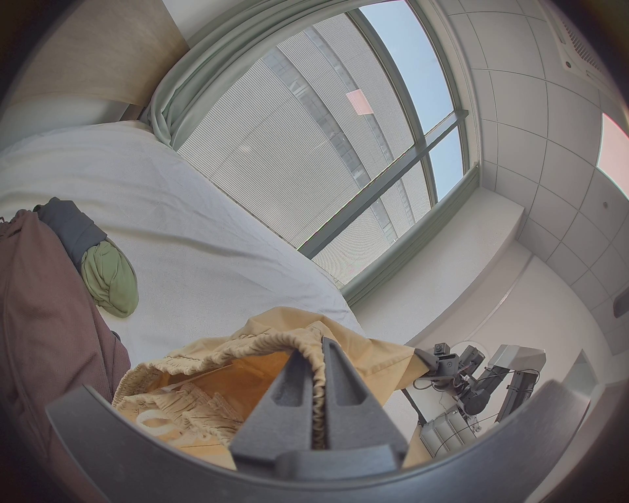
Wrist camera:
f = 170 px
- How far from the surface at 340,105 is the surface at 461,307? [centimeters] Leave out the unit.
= 281
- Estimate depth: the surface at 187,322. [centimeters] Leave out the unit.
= 27
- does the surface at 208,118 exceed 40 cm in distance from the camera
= Yes
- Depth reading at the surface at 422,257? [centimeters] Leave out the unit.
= 195
